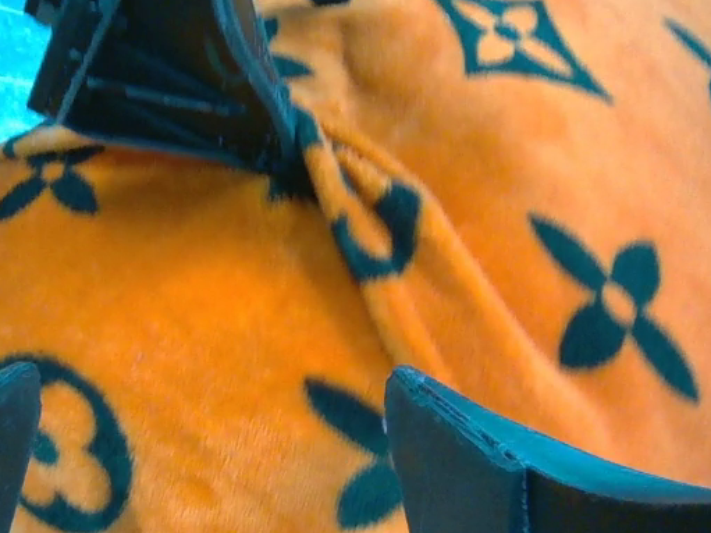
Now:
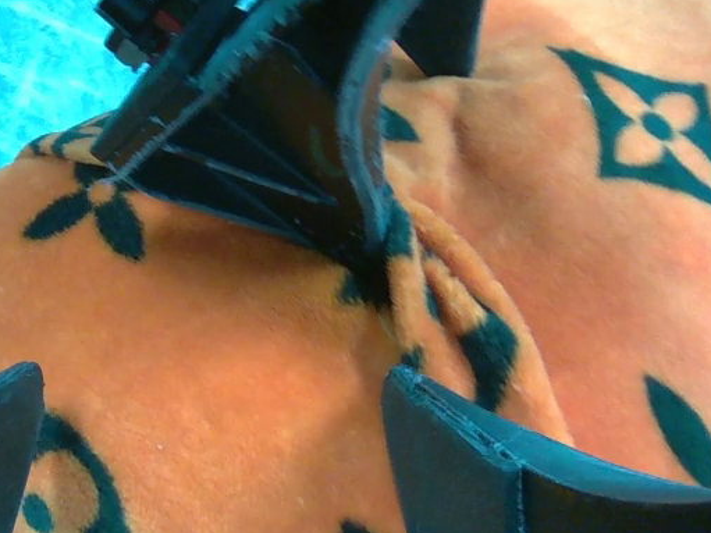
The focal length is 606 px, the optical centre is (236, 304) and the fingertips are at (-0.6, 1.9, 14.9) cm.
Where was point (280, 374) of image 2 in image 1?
[230, 273]
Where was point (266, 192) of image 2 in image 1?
[185, 115]
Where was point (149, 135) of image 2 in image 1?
[72, 70]
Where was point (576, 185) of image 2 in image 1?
[449, 84]
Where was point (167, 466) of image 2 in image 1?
[148, 370]
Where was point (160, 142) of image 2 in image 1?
[83, 76]
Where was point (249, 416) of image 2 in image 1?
[210, 313]
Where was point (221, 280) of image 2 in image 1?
[168, 210]
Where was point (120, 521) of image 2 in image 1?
[116, 429]
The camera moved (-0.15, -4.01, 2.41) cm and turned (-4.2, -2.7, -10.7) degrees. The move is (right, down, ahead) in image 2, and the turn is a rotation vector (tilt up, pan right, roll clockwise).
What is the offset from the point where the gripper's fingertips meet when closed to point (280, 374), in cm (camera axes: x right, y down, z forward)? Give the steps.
In image 1: (230, 273)
Lens distortion: small
With the camera's turn undone = (230, 273) rotated by (4.2, 2.7, 10.7) degrees = (269, 231)
Shift in y = 231 − 374 = -143 px
Pixels from centre = 231 − 304 = -73 px
Depth = (focal length × move down − pixels from centre × move ahead) ÷ shift = (606 × (-4.01) − (-73) × 2.41) ÷ (-143) = (-2430.06 − (-175.93)) ÷ (-143) = -2254.13 ÷ (-143) = 15.8 cm
Right of the camera = (x − centre x) × depth ÷ focal length = (280 − 236) × 15.8 ÷ 606 = 1.1 cm
Down from the camera = (y − centre y) × depth ÷ focal length = (374 − 304) × 15.8 ÷ 606 = 1.8 cm
Offset = (right, down, depth) − fingertips = (1.1, 1.8, 15.8) − (-0.6, 1.9, 14.9) = (1.7, -0.1, 0.9) cm
Between the fingers? maybe
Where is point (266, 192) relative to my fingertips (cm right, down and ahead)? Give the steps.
In image 1: (185, 115)
Lens distortion: small
With the camera's turn undone = (185, 115) rotated by (4.2, 2.7, 10.7) degrees = (254, 62)
Shift in y = 62 − 192 = -130 px
Pixels from centre = 62 − 304 = -242 px
Depth = (focal length × move down − pixels from centre × move ahead) ÷ shift = (606 × (-4.01) − (-242) × 2.41) ÷ (-130) = (-2430.06 − (-583.22)) ÷ (-130) = -1846.84 ÷ (-130) = 14.2 cm
Right of the camera = (x − centre x) × depth ÷ focal length = (266 − 236) × 14.2 ÷ 606 = 0.7 cm
Down from the camera = (y − centre y) × depth ÷ focal length = (192 − 304) × 14.2 ÷ 606 = -2.6 cm
Offset = (right, down, depth) − fingertips = (0.7, -2.6, 14.2) − (-0.6, 1.9, 14.9) = (1.3, -4.5, -0.7) cm
Between the fingers? no
